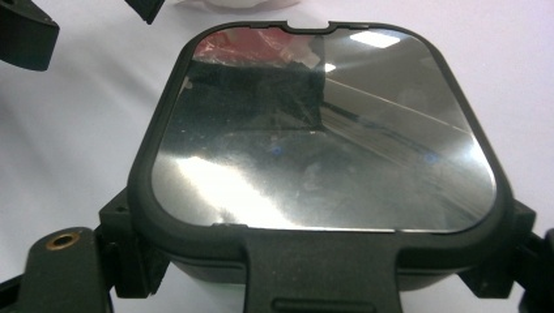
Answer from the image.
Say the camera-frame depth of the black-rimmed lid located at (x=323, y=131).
I'd say 8.2 cm.
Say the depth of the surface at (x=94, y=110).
I'd say 19.3 cm.
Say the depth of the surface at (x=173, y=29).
I'd say 24.0 cm.
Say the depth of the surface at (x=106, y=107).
I'd say 19.4 cm.
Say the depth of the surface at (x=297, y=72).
I'd say 9.4 cm.
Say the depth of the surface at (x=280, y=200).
I'd say 6.9 cm.
